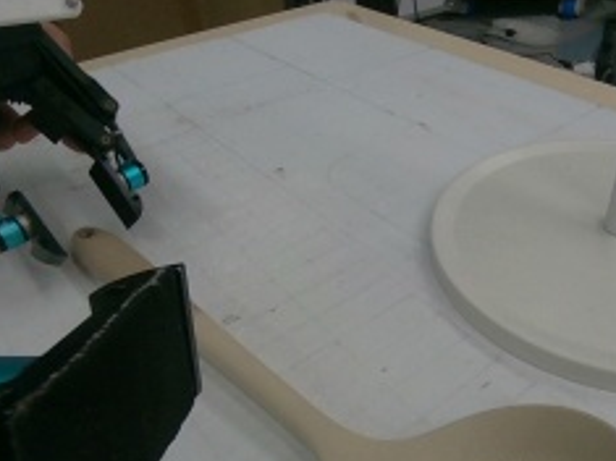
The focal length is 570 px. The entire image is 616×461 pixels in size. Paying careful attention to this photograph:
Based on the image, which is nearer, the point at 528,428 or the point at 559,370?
the point at 528,428

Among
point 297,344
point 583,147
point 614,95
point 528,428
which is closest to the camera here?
point 528,428

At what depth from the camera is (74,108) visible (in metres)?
0.33

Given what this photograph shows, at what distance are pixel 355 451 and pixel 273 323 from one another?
90 millimetres

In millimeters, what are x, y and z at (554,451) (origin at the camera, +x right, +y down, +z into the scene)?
(83, 75, 178)

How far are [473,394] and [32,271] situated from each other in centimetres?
25.0

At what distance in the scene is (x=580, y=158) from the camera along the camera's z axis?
13.61 inches

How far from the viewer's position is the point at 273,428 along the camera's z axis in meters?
0.23

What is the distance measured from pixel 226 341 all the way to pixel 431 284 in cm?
10.5

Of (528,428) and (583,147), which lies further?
(583,147)

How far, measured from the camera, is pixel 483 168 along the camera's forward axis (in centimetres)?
35.1

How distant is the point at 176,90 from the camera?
0.54 m

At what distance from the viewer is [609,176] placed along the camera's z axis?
1.066 ft

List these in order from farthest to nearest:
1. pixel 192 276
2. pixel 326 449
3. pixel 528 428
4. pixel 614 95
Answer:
1. pixel 614 95
2. pixel 192 276
3. pixel 326 449
4. pixel 528 428

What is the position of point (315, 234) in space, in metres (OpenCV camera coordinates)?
(0.006, 0.002, 0.336)

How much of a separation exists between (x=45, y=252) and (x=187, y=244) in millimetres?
71

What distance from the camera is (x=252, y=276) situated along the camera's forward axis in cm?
31.2

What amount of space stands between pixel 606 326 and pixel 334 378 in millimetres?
121

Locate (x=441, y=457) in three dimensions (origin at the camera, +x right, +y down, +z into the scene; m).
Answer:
(0.048, 0.082, 0.197)

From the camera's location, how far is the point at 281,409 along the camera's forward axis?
8.83 inches

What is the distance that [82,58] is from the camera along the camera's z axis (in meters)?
1.84

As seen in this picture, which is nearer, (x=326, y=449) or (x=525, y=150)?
(x=326, y=449)

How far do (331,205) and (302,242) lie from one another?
0.129ft
